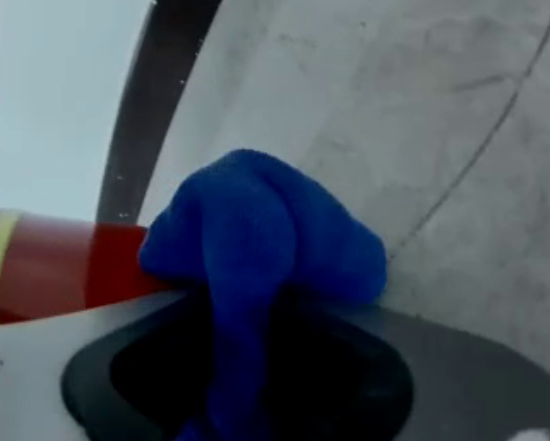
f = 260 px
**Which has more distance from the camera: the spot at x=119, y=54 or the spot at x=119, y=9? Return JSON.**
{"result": "spot at x=119, y=54"}

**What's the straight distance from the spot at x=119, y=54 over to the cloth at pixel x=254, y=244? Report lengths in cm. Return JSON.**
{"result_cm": 35.7}

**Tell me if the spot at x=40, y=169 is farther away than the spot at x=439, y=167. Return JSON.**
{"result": true}

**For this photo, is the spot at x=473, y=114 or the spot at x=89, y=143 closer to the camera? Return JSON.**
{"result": "spot at x=473, y=114"}

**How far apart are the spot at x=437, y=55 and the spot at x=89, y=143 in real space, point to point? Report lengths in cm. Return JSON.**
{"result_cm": 46.4}

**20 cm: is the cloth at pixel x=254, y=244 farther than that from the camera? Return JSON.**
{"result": false}

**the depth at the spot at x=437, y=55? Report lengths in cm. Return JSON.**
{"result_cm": 8.8}

